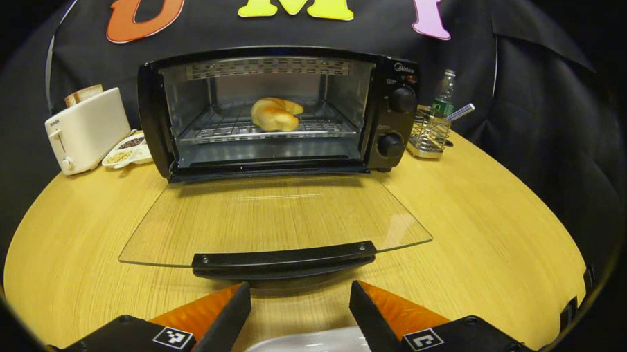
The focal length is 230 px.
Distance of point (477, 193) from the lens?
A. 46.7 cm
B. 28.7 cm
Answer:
B
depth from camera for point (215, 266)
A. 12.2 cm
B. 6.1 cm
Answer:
A
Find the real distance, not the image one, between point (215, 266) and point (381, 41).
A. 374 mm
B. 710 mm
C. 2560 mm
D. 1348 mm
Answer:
B
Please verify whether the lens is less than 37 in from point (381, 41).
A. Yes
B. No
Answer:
A
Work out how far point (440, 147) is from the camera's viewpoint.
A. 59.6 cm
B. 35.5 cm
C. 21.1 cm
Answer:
B
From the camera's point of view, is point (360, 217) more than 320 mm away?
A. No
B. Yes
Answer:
A
